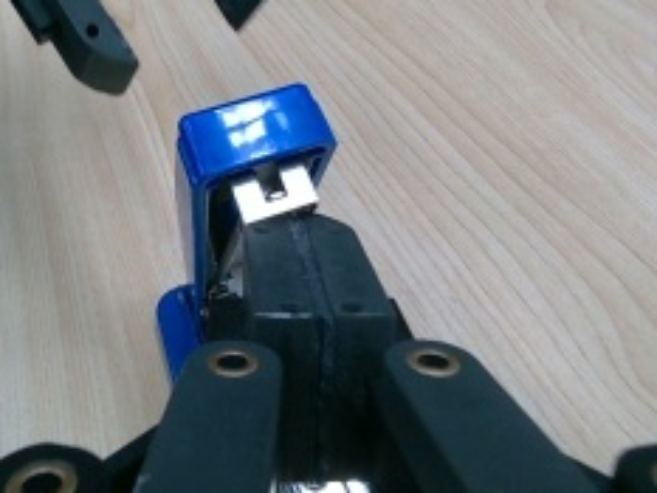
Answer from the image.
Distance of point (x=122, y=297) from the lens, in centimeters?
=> Around 22.8 centimeters.
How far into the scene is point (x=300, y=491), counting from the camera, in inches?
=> The camera is 5.6 inches from point (x=300, y=491).
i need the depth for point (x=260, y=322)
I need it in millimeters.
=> 78 millimeters or so.
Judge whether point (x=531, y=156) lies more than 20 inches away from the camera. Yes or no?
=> no
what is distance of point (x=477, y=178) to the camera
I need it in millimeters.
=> About 276 millimeters from the camera.
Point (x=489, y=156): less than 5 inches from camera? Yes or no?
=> no
